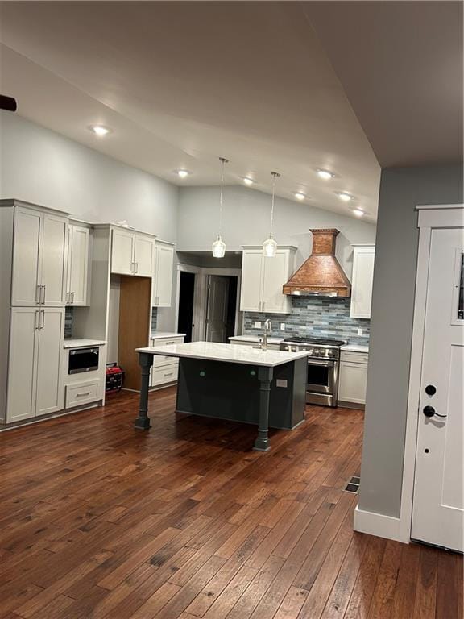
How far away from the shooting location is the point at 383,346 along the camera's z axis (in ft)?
10.7

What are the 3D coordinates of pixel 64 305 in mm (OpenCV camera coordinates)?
(-1945, -42, 5711)

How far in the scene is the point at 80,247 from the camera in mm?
6465

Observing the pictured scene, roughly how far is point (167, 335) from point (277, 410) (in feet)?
9.20

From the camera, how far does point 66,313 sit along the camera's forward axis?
6.60 metres

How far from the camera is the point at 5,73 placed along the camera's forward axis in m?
4.30

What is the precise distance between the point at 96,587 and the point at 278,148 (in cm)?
341

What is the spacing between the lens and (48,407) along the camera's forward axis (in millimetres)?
5637

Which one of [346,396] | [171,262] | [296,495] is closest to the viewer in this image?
[296,495]

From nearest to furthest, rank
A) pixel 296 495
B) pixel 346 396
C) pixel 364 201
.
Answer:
pixel 296 495, pixel 364 201, pixel 346 396

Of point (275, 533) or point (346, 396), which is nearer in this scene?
point (275, 533)

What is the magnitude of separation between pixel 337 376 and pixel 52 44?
552 centimetres

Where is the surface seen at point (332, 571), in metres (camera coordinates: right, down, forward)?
(0.57, 1.50, 2.82)

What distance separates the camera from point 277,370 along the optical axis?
18.7ft

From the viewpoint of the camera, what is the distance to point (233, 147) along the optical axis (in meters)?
4.74

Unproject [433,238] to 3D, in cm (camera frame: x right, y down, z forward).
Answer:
(126, -44, 308)

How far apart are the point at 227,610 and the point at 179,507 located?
3.97 feet

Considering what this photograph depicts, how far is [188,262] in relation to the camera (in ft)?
30.5

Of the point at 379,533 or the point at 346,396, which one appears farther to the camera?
the point at 346,396

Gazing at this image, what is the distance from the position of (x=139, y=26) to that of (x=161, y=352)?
138 inches

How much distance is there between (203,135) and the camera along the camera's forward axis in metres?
4.49

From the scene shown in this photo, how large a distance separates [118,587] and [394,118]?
8.83 feet

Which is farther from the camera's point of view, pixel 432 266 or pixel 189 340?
pixel 189 340
